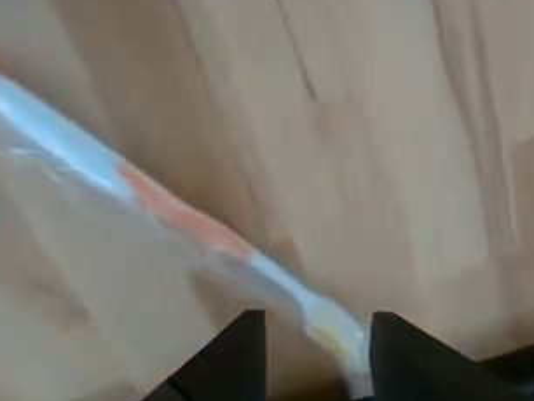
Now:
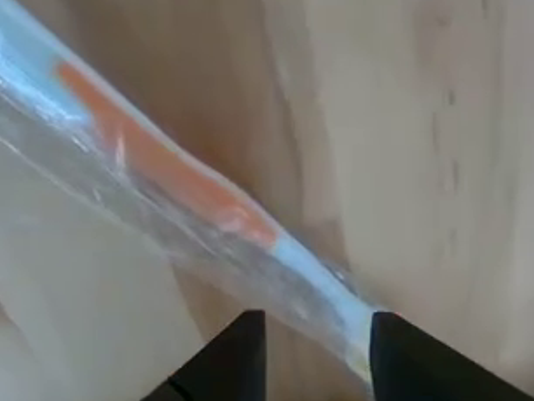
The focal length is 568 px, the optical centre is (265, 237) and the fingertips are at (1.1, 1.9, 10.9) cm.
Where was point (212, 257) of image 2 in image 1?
[213, 269]
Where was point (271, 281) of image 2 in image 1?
[252, 283]
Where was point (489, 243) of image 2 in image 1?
[395, 248]
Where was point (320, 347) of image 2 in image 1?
[293, 328]
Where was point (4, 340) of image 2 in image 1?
[85, 335]
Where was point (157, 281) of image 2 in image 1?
[179, 287]
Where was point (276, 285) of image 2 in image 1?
[256, 285]
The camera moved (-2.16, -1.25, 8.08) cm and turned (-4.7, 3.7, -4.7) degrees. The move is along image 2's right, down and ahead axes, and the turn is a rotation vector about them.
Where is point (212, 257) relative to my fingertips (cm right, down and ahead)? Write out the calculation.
Match in image 1: (213, 269)
Lens distortion: small
With the camera's turn undone = (213, 269) rotated by (4.7, -3.7, 4.7) degrees = (175, 217)
Parallax in y = 217 - 257 = -40 px
Pixels from centre = 217 - 237 = -20 px
Depth = (focal length * move down - pixels from centre * move ahead) / parallax = (568 * (-1.25) - (-20) * 8.08) / (-40) = (-710 - (-161.6)) / (-40) = -548.4 / (-40) = 13.7 cm
Right of the camera = (x - centre x) * depth / focal length = (212 - 265) * 13.7 / 568 = -1.3 cm
Down from the camera = (y - centre y) * depth / focal length = (257 - 237) * 13.7 / 568 = 0.5 cm
From the fingertips = (right, down, depth) - fingertips = (-1.3, 0.5, 13.7) - (1.1, 1.9, 10.9) = (-2.4, -1.4, 2.8) cm
Would closing now pinch that exact spot? no
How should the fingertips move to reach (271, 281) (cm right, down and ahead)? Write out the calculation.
Match in image 1: (252, 283)
Lens distortion: small
With the camera's turn undone = (252, 283) rotated by (4.7, -3.7, 4.7) degrees = (213, 234)
Parallax in x = 213 - 271 = -58 px
Pixels from centre = 213 - 265 = -52 px
Depth = (focal length * move right - pixels from centre * move ahead) / parallax = (568 * (-2.16) - (-52) * 8.08) / (-58) = (-1226.88 - (-420.16)) / (-58) = -806.72 / (-58) = 13.9 cm
Right of the camera = (x - centre x) * depth / focal length = (271 - 265) * 13.9 / 568 = 0.1 cm
Down from the camera = (y - centre y) * depth / focal length = (281 - 237) * 13.9 / 568 = 1.1 cm
From the fingertips = (right, down, depth) - fingertips = (0.1, 1.1, 13.9) - (1.1, 1.9, 10.9) = (-1.0, -0.8, 3.0) cm
Would closing now pinch that exact spot? no
